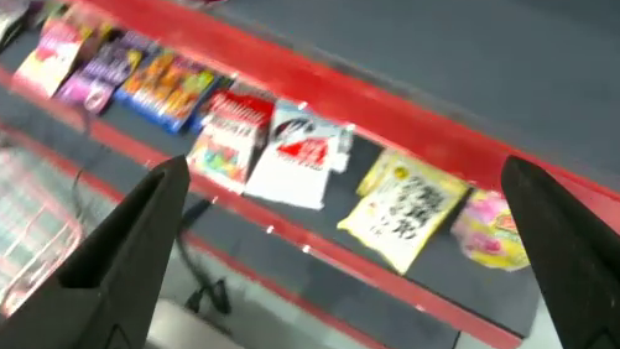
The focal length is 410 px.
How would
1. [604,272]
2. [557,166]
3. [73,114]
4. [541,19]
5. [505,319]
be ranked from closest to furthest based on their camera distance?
[604,272]
[557,166]
[541,19]
[505,319]
[73,114]

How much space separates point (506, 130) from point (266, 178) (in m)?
0.485

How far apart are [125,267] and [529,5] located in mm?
367

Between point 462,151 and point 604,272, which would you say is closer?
point 604,272

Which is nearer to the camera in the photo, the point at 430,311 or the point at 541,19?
the point at 541,19

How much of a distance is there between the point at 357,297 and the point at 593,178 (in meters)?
0.848

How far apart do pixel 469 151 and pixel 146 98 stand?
0.661m

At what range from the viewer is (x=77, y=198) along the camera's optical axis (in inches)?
49.35

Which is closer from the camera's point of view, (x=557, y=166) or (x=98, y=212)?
(x=557, y=166)

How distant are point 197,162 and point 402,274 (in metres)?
0.406

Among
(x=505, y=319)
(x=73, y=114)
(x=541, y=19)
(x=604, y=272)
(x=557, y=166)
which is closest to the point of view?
(x=604, y=272)

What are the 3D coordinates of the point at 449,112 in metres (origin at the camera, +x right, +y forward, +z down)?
(0.097, 0.283, -0.043)

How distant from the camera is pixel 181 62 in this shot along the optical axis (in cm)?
81.2

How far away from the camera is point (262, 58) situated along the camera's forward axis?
319 millimetres

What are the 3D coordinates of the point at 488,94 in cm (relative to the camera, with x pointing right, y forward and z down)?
(12.7, 29.1, -5.6)

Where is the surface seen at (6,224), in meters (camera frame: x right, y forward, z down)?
(-0.920, 1.238, 0.153)

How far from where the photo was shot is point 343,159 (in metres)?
0.709

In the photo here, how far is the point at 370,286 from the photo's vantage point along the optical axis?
3.447 ft

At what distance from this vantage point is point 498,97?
0.289m

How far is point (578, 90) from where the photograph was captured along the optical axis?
29.3cm

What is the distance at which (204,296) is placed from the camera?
1182 mm

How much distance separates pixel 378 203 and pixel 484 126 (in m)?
0.409

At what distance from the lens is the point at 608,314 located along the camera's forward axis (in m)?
0.076
